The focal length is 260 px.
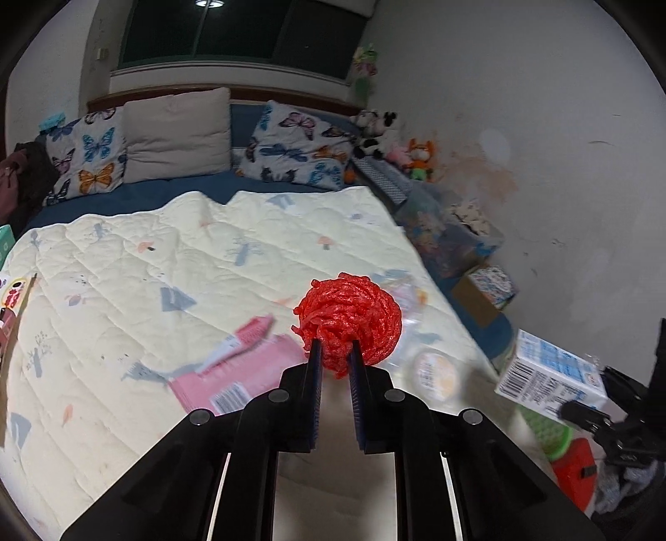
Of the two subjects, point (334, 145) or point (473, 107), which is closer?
point (473, 107)

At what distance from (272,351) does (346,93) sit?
2351 millimetres

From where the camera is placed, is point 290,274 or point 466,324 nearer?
point 290,274

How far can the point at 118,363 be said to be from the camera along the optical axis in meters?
0.176

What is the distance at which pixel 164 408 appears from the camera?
17.0cm

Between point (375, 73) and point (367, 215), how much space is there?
4.887 feet

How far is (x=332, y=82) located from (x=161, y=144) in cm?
154.0

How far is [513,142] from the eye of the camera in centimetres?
79.5

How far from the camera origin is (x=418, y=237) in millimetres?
1063

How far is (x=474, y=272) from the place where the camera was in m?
0.951

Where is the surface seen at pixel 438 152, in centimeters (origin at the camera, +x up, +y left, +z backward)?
(72.1, -58.3, -119.2)

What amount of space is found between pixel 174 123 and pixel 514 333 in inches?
74.09

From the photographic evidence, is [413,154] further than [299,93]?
No

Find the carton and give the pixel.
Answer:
(550,375)

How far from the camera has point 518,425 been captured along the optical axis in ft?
0.804

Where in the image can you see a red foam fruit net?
(354,316)

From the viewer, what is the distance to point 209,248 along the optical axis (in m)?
0.319

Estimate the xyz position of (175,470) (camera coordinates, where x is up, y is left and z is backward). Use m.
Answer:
(-0.046, 0.039, -0.042)

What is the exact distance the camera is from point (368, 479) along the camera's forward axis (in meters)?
0.177
